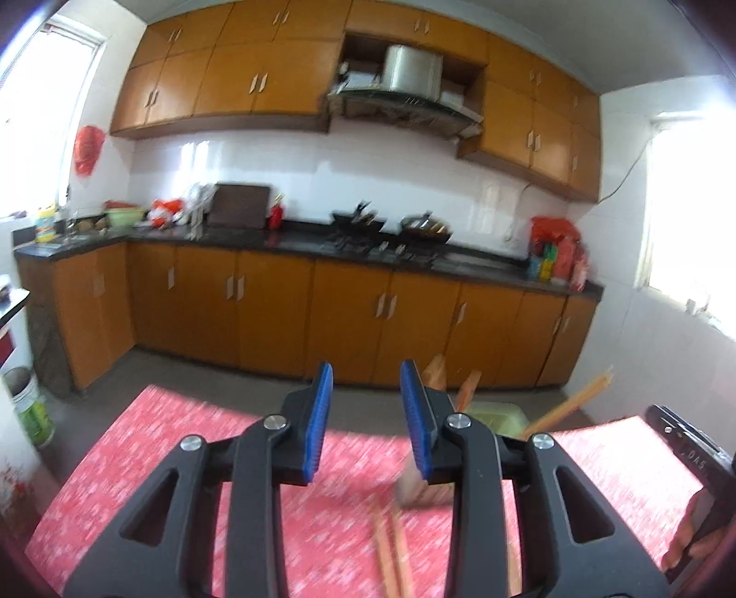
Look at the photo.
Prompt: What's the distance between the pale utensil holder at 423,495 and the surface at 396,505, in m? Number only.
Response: 0.047

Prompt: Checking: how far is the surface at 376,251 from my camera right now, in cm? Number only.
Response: 147.8

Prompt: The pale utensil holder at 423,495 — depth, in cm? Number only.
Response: 28.7

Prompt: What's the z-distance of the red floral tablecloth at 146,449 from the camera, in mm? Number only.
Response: 276

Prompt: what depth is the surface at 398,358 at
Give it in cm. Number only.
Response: 152.9

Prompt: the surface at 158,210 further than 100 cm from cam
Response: yes

